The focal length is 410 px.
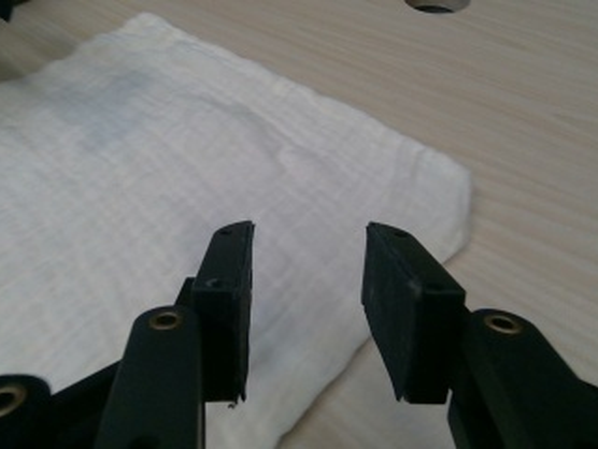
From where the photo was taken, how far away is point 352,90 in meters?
0.256

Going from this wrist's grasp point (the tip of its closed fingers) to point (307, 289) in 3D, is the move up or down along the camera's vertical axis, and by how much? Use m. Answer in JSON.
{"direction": "down", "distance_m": 0.021}

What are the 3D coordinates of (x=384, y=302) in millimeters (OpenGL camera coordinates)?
(18, -17, -89)

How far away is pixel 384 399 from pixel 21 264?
174 millimetres

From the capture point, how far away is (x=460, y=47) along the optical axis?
280 millimetres

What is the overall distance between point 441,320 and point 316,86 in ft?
0.703

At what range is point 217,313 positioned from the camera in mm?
70

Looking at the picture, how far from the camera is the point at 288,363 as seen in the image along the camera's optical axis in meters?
0.158

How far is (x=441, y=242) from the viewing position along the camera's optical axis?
190 millimetres

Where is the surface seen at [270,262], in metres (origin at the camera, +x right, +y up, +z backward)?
(-0.013, -0.017, -0.185)

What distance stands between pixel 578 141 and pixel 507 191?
0.057 m

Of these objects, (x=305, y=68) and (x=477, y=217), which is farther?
(x=305, y=68)

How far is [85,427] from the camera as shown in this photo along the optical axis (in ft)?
0.190

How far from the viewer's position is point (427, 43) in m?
0.285

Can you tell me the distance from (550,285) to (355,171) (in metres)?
0.100

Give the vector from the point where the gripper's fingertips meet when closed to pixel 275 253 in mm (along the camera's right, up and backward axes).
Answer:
(-11, -7, -75)

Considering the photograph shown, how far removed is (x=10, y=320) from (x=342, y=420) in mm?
147

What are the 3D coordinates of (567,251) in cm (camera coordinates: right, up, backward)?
(11.7, -1.2, -18.7)

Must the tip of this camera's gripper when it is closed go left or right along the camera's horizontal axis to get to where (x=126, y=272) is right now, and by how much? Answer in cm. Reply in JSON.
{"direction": "left", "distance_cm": 8.0}

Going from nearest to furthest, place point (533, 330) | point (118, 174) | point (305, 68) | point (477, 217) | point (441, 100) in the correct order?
point (533, 330) → point (477, 217) → point (118, 174) → point (441, 100) → point (305, 68)

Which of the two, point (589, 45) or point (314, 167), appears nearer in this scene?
point (314, 167)

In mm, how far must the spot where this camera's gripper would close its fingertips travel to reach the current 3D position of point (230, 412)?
77

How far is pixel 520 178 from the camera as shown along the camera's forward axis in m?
0.212

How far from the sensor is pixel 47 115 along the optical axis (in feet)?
0.823

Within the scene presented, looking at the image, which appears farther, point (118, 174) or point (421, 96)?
point (421, 96)

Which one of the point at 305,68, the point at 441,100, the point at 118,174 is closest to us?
the point at 118,174

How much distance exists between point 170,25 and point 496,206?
0.266 m
